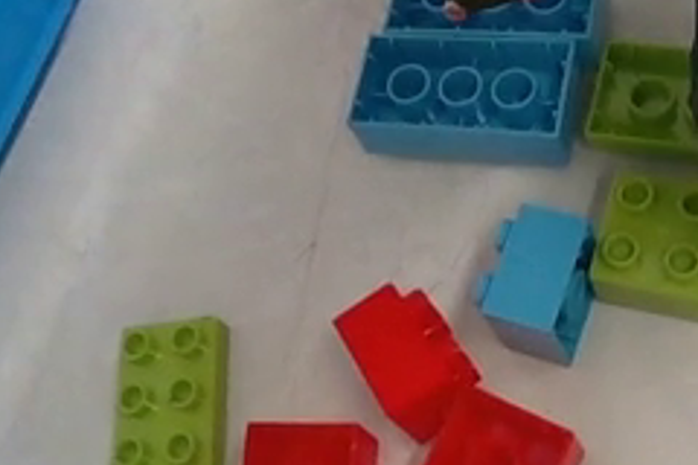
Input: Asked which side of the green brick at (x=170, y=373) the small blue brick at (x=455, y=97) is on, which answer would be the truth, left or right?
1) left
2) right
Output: 2)
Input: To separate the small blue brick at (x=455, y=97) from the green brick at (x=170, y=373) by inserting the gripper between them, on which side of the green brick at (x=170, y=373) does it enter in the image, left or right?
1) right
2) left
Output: 1)
